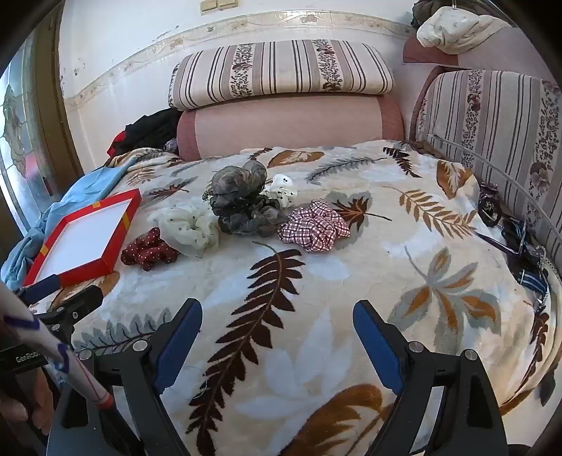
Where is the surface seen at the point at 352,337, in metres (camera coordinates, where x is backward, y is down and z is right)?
(-0.162, 0.081, 0.063)

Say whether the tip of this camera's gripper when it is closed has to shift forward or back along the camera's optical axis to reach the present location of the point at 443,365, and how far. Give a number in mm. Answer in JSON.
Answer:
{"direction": "back", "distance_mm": 74}

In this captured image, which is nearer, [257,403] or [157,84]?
[257,403]

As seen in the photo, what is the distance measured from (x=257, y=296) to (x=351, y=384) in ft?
0.400

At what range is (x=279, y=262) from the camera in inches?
9.63

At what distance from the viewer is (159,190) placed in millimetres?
462

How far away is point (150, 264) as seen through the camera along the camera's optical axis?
0.250m

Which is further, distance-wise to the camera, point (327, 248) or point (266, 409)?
point (327, 248)

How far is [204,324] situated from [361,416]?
0.160 meters

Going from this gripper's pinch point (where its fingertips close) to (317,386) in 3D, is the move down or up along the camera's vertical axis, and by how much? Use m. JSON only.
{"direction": "down", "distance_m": 0.074}

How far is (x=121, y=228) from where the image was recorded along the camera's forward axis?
0.309 m

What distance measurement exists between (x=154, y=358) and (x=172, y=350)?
11 millimetres

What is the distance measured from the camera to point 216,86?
515mm

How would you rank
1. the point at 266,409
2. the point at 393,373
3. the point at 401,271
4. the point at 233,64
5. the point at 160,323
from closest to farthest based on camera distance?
1. the point at 393,373
2. the point at 266,409
3. the point at 160,323
4. the point at 401,271
5. the point at 233,64

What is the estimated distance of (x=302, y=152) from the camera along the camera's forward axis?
0.550m

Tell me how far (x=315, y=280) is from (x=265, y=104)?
0.603 m

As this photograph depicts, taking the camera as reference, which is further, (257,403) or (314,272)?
(314,272)

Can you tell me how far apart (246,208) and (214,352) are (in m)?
0.169

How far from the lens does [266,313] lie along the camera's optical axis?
0.192 meters

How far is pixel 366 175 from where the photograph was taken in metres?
0.404

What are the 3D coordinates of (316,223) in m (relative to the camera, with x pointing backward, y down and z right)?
(-0.252, -0.022, 0.046)

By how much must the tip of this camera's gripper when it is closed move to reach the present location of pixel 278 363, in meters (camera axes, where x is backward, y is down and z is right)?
(-0.025, 0.061, -0.001)

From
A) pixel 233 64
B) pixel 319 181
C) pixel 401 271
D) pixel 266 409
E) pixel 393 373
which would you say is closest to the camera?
pixel 393 373

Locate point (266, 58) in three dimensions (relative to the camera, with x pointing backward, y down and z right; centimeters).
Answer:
(-51.4, -60.1, -3.5)

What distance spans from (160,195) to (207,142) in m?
0.307

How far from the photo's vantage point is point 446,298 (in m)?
0.167

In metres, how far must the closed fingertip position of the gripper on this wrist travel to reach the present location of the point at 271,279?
0.097
